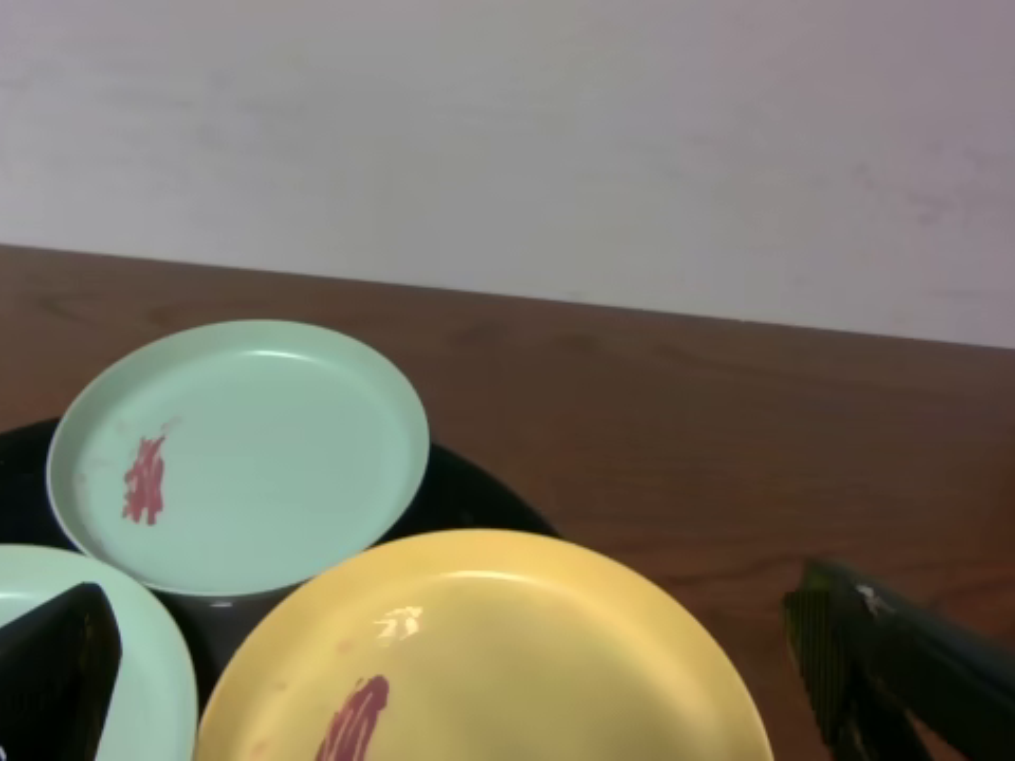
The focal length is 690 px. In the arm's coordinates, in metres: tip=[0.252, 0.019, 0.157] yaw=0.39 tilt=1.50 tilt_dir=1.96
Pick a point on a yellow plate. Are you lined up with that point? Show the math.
Yellow plate: at (504, 614)
Spot straight below the gripper: below the picture
Offset right in the picture ~ 0.041 m
Offset up in the picture ~ 0.136 m
Picture right, in the arm's axes = (cos(yaw), sin(yaw)) = (cos(0.39), sin(0.39)) = (0.925, 0.380)
Picture up, in the arm's axes = (-sin(yaw), cos(yaw)) = (-0.380, 0.925)
Move = offset right * picture right + offset up * picture up = 0.041 * (0.925, 0.380) + 0.136 * (-0.380, 0.925) = (-0.014, 0.141) m
Target = tip + move = (0.252, 0.019) + (-0.014, 0.141) = (0.238, 0.160) m
Distance to move = sqrt((-0.014)**2 + 0.141**2) = 0.142 m
Lined up (within 0.02 m)? 0.142 >= 0.02, so no
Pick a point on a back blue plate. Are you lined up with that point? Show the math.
Back blue plate: at (240, 455)
Spot straight below the gripper: below the picture
Offset right in the picture ~ -0.091 m
Offset up in the picture ~ 0.226 m
Picture right, in the arm's axes = (cos(yaw), sin(yaw)) = (cos(0.39), sin(0.39)) = (0.925, 0.380)
Picture up, in the arm's axes = (-sin(yaw), cos(yaw)) = (-0.380, 0.925)
Move = offset right * picture right + offset up * picture up = -0.091 * (0.925, 0.380) + 0.226 * (-0.380, 0.925) = (-0.170, 0.174) m
Target = tip + move = (0.252, 0.019) + (-0.170, 0.174) = (0.082, 0.193) m
Distance to move = sqrt((-0.170)**2 + 0.174**2) = 0.243 m
Lined up (within 0.02 m)? 0.243 >= 0.02, so no
